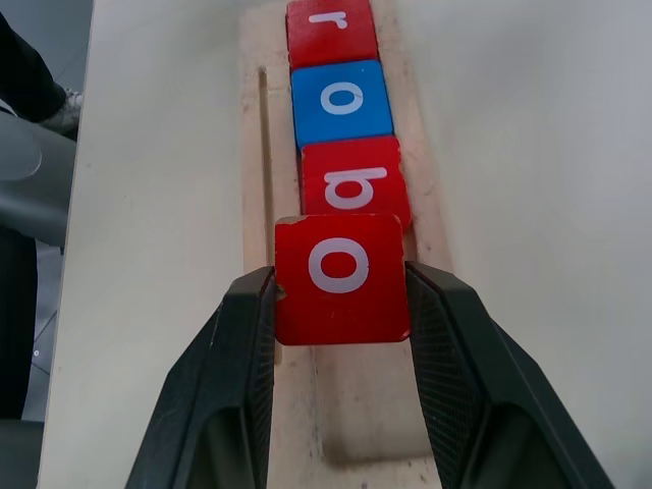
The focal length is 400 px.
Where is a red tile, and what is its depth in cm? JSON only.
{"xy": [331, 31], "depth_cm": 14.3}
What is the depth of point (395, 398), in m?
0.109
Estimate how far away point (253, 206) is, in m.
0.135
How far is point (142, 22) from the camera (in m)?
0.184
